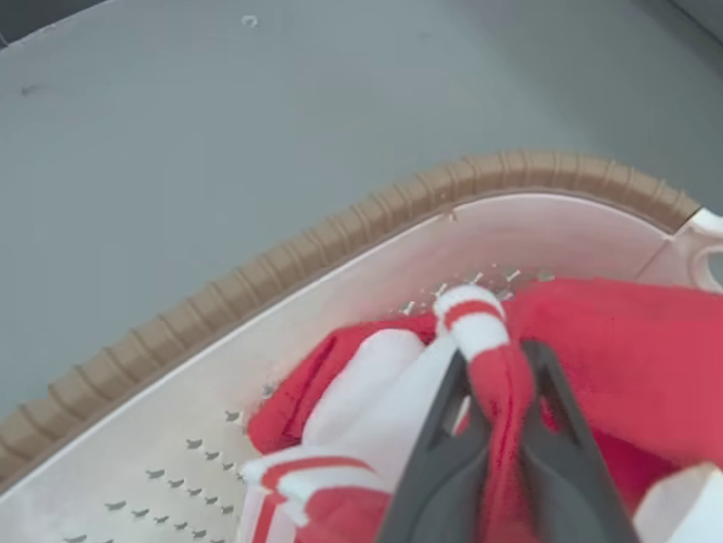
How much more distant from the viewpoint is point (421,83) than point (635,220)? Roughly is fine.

22 cm

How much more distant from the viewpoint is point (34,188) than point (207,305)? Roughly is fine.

22 cm

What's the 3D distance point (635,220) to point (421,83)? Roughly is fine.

24 cm

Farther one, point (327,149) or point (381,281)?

Point (327,149)

